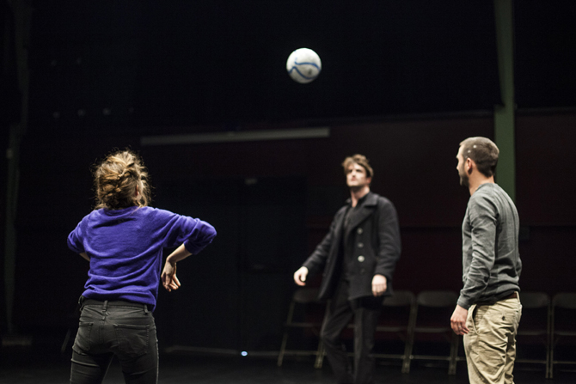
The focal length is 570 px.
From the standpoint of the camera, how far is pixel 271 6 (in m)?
7.44

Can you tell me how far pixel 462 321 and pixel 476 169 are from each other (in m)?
0.78

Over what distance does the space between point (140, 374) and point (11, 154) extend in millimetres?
7331

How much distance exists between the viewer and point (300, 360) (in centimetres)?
702

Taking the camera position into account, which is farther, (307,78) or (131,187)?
(307,78)

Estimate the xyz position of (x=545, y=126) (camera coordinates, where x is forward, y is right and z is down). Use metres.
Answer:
(6.85, 3.10, -0.79)

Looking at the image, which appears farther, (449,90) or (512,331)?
(449,90)

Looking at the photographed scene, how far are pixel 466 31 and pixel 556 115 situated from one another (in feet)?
4.87

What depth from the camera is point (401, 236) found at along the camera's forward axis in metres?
7.25

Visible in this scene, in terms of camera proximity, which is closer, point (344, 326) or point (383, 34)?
point (344, 326)

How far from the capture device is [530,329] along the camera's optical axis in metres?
6.64

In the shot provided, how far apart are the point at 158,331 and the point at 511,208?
19.3ft

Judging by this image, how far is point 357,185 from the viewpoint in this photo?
15.9 ft

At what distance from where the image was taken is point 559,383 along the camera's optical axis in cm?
551

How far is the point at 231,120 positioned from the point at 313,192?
1.43 metres

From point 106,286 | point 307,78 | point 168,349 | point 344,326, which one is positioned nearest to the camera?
point 106,286

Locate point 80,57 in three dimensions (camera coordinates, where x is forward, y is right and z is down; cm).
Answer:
(852, -311, -201)

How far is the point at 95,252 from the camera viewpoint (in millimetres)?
2547

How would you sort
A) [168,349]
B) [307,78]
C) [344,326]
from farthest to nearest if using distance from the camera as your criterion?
[168,349], [307,78], [344,326]

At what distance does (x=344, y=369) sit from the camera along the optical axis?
4.52 m

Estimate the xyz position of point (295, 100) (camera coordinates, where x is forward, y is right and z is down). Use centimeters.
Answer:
(725, 9, -117)

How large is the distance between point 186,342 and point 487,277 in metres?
5.80

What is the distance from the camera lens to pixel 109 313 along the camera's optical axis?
7.91ft
